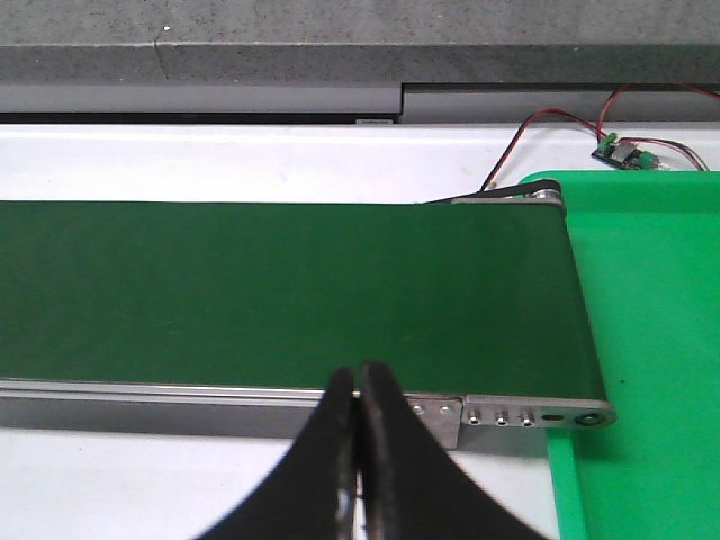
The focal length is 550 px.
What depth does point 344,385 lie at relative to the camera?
3.99 inches

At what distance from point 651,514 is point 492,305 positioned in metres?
0.147

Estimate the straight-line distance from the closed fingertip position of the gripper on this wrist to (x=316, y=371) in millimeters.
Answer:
206

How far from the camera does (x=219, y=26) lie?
20.74 inches

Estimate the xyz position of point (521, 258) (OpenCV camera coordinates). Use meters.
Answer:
(0.108, 0.001, 0.362)

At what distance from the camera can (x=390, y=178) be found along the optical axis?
0.518m

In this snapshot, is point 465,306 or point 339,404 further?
point 465,306

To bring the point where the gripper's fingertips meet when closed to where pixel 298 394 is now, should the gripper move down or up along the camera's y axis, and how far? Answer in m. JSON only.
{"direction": "down", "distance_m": 0.045}

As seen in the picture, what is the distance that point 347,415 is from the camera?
9.0cm

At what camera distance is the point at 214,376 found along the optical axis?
1.047ft

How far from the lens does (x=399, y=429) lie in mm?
85

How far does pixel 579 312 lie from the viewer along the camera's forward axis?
0.334 metres

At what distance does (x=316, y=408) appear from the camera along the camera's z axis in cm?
9.2

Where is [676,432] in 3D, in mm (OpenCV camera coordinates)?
(199, 109, 347)

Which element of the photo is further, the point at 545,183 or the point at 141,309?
the point at 545,183

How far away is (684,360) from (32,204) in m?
0.478

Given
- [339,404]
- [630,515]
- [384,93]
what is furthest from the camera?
[384,93]

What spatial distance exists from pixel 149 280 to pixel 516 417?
0.243 meters

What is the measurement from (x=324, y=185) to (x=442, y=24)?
18.2cm

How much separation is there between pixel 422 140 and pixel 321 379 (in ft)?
1.024

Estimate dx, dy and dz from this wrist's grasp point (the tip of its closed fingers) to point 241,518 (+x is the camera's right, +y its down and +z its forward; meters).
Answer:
(-0.016, -0.002, -0.052)

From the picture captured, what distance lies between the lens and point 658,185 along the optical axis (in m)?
0.453

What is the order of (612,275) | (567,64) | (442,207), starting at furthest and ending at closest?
(567,64), (612,275), (442,207)

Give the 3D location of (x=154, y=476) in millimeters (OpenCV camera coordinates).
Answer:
(-127, 138, 351)

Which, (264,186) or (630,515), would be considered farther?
(264,186)

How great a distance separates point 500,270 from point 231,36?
33.5 cm

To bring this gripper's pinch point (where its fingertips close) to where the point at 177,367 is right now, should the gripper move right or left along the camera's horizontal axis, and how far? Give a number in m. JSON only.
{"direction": "left", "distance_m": 0.107}
